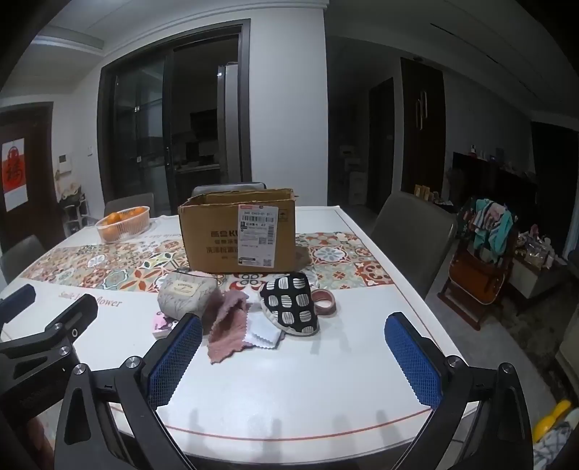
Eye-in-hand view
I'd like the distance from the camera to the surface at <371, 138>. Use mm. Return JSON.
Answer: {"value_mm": 3179}
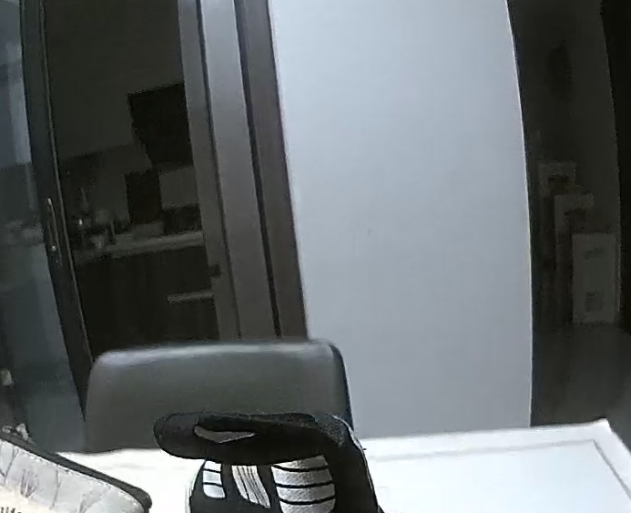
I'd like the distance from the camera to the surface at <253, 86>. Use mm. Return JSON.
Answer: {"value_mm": 1372}
